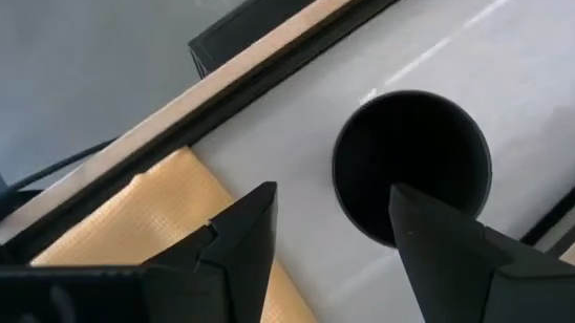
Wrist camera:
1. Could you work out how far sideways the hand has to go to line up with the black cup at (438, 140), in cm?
Right by 7.2 cm.
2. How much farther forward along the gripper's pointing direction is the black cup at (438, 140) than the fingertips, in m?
~0.100 m.
